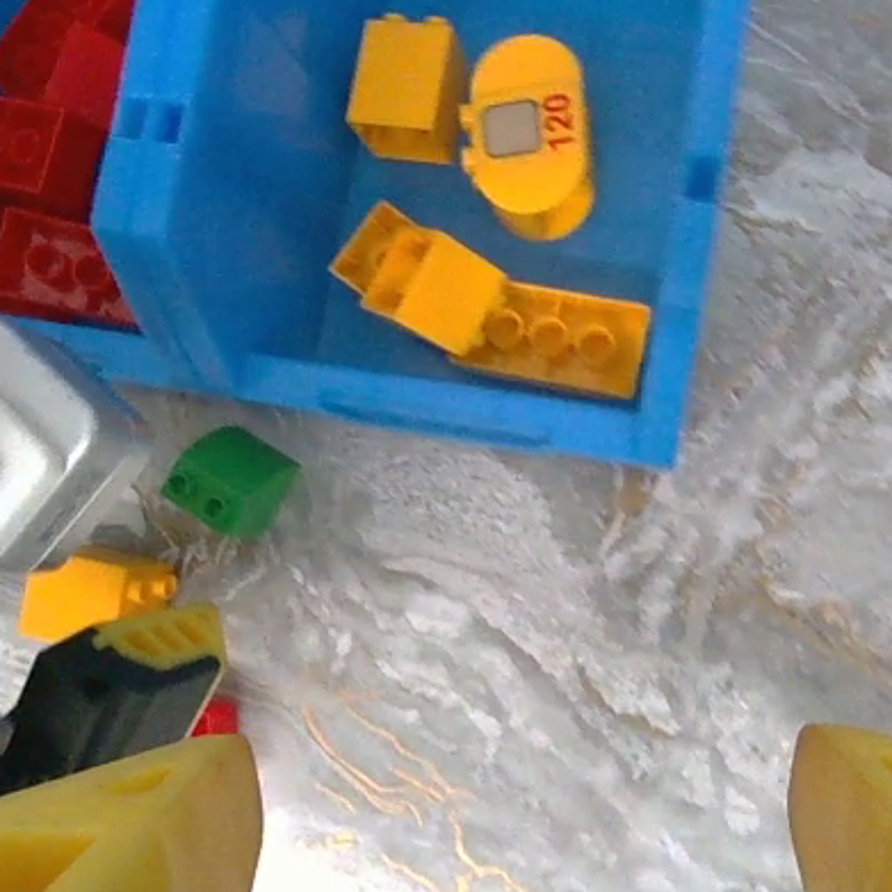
> Were the wrist camera rolled upside down about its lens axis, would the green brick at (231, 480) show up to the right or left of the glossy yellow brick at (555, 338)? Answer in JSON.
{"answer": "right"}
> If you widened the canvas to add room next to the glossy yellow brick at (555, 338) on the side away from the green brick at (231, 480), which edge would you extend, left or right? Answer in JSON.
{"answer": "right"}
> With a gradient filter shading the upper part of the frame, which of the green brick at (231, 480) or the glossy yellow brick at (555, 338) receives heavier shading? Answer in JSON.
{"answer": "the glossy yellow brick"}
